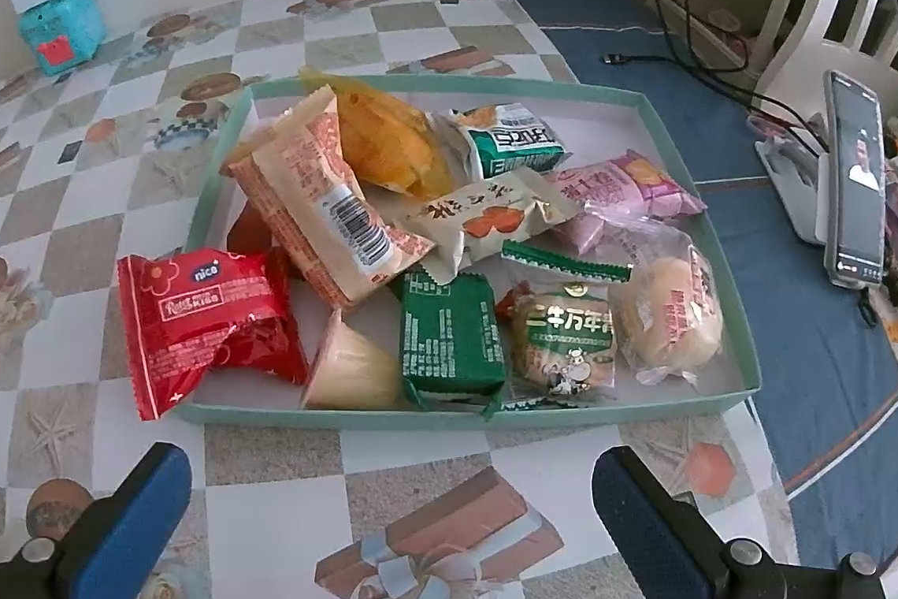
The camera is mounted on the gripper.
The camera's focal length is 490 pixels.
Q1. Suppose the teal box at (61, 31) and a cup placed at the exact middle of the image trade positions. Which way does the cup travel, right or left? Return JSON.
A1. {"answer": "left"}

Q2. Moving the teal box at (61, 31) the least distance sideways to touch a side border, which border, left or right, would it touch? Return JSON.
A2. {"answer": "left"}

Q3. To tow the tray at (599, 124) toward the nearer side edge of the picture, do you pull it left? Return JSON.
A3. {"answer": "no"}

